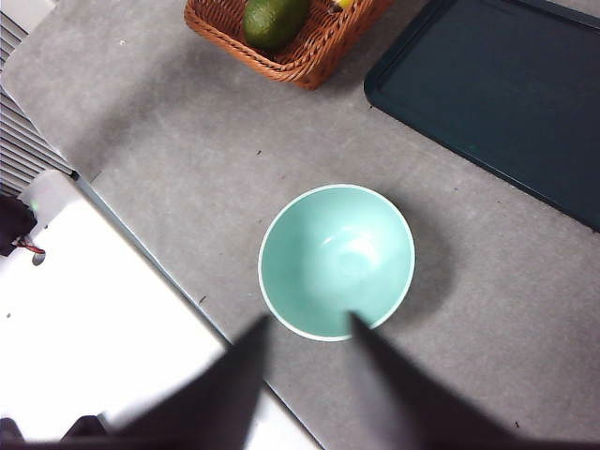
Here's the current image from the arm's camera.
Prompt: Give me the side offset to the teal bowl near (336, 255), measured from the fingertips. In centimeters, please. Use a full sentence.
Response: Taken left-right from the claw, the teal bowl near (336, 255) is located 2.4 centimeters right.

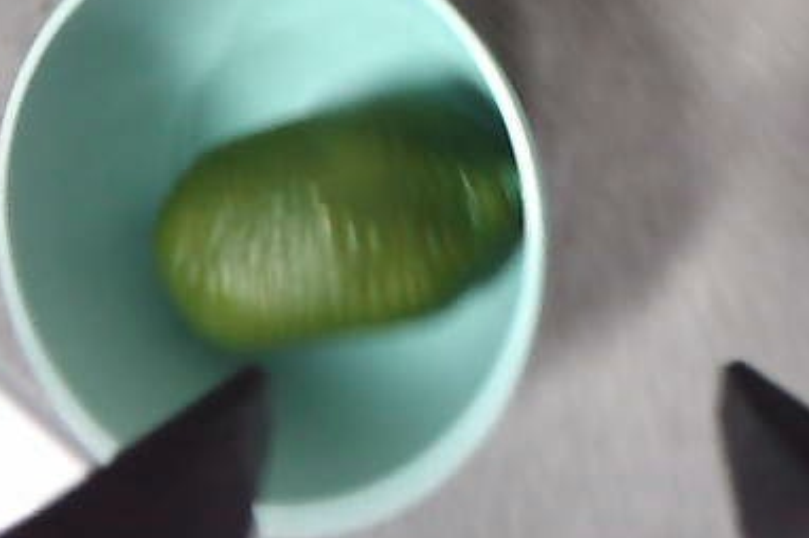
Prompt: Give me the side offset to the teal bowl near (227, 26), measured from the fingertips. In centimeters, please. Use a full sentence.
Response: Taken left-right from the claw, the teal bowl near (227, 26) is located 6.1 centimeters left.

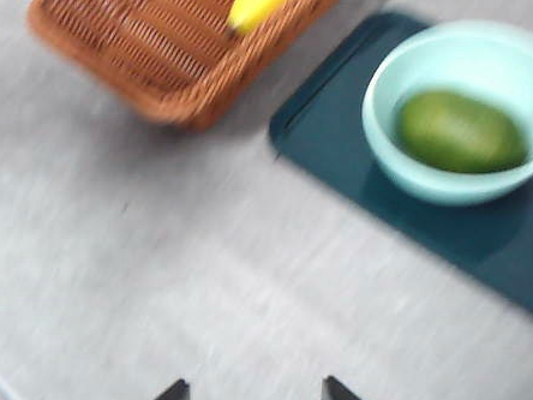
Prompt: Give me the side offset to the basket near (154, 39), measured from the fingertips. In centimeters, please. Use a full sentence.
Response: Taken left-right from the claw, the basket near (154, 39) is located 8.4 centimeters left.

